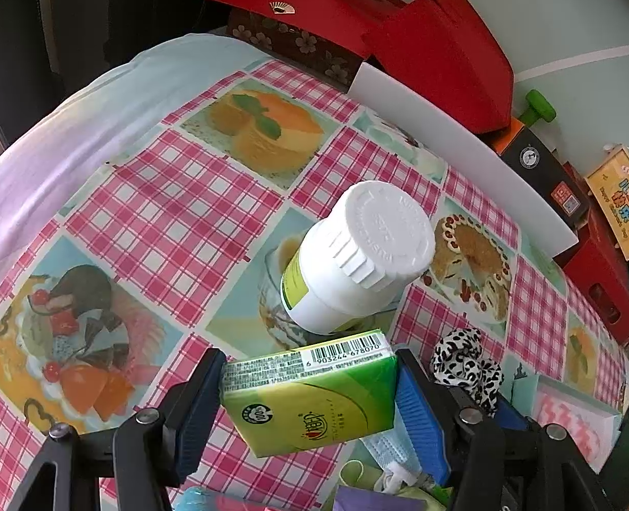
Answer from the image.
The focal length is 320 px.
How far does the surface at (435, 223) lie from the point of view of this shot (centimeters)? roughly 29.2 centimeters
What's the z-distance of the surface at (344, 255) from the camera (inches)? roughly 5.2 inches
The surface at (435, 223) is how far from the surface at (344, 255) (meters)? roughly 0.194 meters
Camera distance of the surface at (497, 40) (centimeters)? roughly 43.9 centimeters
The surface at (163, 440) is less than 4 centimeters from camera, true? no
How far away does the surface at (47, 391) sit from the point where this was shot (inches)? roughly 4.9 inches
